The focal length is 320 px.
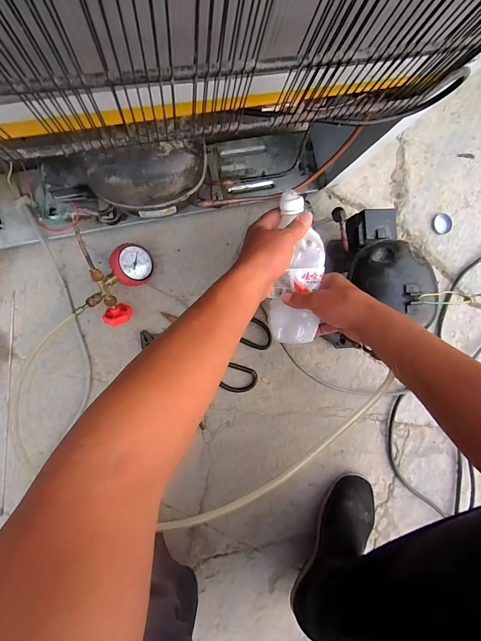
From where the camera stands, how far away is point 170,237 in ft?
1.791

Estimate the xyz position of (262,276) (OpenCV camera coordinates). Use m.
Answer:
(0.025, -0.051, 0.365)

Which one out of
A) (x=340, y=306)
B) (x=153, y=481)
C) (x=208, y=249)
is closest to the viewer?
(x=153, y=481)

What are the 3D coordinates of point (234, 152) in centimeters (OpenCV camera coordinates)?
(-0.9, -28.2, 53.2)

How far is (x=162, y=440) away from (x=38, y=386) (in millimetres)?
406

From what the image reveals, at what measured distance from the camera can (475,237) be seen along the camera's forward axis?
64.0 cm

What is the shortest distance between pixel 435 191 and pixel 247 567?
31.77 inches

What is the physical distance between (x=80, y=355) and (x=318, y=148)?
1.752ft

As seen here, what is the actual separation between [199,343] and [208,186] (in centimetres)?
33.3

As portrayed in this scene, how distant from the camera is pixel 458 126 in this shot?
25.08 inches

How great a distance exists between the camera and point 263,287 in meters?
0.371

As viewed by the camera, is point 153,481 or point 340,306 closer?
point 153,481

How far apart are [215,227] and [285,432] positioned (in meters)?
0.392

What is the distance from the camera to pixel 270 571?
0.594m

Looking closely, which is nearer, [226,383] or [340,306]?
[340,306]

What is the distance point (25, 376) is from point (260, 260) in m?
0.430

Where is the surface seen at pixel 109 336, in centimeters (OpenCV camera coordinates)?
(-22.1, 2.6, 53.4)

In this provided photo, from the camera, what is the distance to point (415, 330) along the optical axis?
0.335 meters

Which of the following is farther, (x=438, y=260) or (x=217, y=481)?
(x=438, y=260)

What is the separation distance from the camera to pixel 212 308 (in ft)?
0.980

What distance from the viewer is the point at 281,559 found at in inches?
23.54

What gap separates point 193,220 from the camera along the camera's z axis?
54.8 cm

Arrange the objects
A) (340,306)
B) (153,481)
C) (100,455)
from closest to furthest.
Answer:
1. (100,455)
2. (153,481)
3. (340,306)
